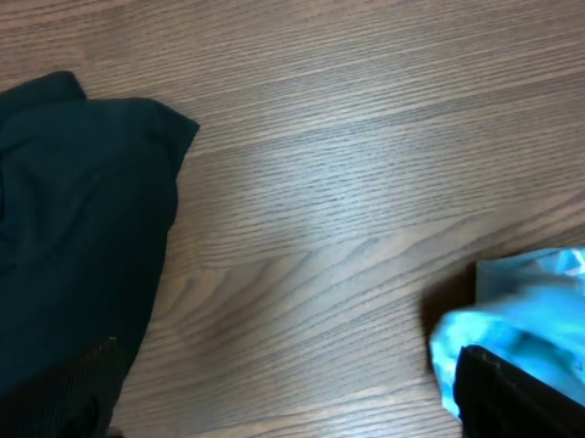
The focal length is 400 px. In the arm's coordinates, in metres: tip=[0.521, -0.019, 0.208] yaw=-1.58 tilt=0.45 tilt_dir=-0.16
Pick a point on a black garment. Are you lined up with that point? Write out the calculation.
Black garment: at (39, 170)
Spot straight below the gripper: (269, 259)
Offset right in the image ≈ -0.165 m
Offset up in the image ≈ 0.064 m
Image right, in the arm's axes = (cos(yaw), sin(yaw)) = (cos(-1.58), sin(-1.58)) = (-0.009, -1.000)
Image up, in the arm's axes = (-sin(yaw), cos(yaw)) = (1.000, -0.009)
Move = offset right * image right + offset up * image up = -0.165 * (-0.009, -1.000) + 0.064 * (1.000, -0.009) = (0.065, 0.164) m
Goal = tip + move = (0.521, -0.019) + (0.065, 0.164) = (0.586, 0.145) m
Length of the move = sqrt(0.065^2 + 0.164^2) = 0.176 m
Lined up (within 0.02 m)? 0.176 >= 0.02, so no
